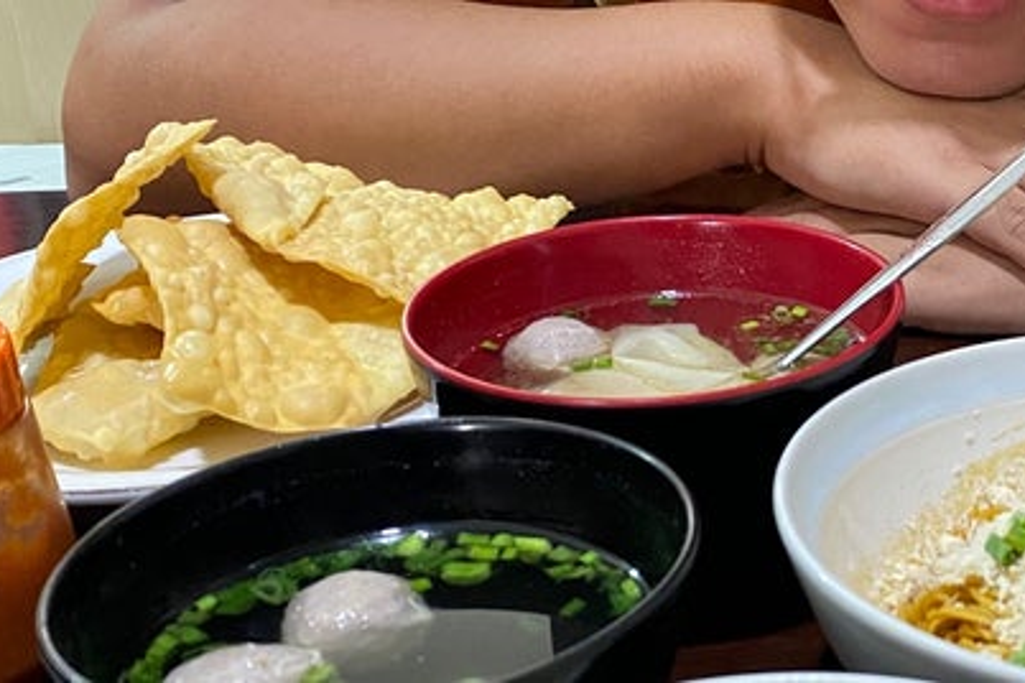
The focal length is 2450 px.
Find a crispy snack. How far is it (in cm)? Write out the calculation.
Pixel: (360, 215)
Opposite edges: (187, 164), (569, 210)
Size in pixels = √((569 - 187)² + (210 - 164)²) = 385 px
True size ≈ 11.1 cm
Depth = focal length · true size / size in pixels = 2450 · 11.1 / 385 = 70.6 cm
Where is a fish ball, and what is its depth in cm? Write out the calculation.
Pixel: (358, 620)
Opposite edges: (284, 620), (432, 620)
Size in pixels = 432 - 284 = 148 px
True size ≈ 3.1 cm
Depth = focal length · true size / size in pixels = 2450 · 3.1 / 148 = 51.3 cm
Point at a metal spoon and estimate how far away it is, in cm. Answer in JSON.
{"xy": [924, 245], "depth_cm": 64.3}
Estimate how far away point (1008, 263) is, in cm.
73.7
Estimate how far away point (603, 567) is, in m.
0.539
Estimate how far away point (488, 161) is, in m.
0.808
